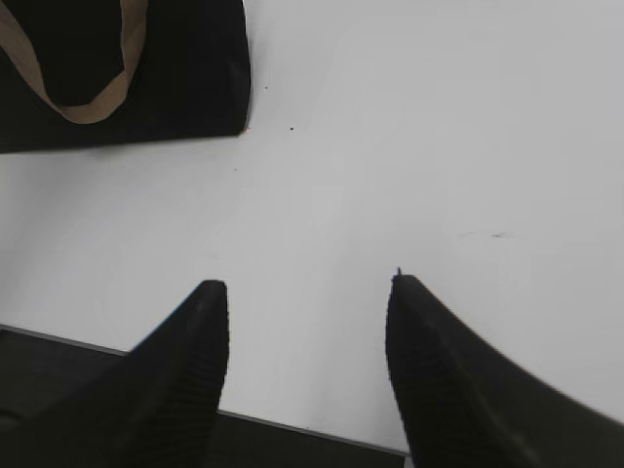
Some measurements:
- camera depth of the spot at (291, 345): 37 centimeters
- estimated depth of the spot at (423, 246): 41 centimeters
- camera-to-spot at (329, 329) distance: 38 centimeters
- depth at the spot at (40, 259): 42 centimeters
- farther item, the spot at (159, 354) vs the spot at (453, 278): the spot at (453, 278)
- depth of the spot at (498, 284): 40 centimeters
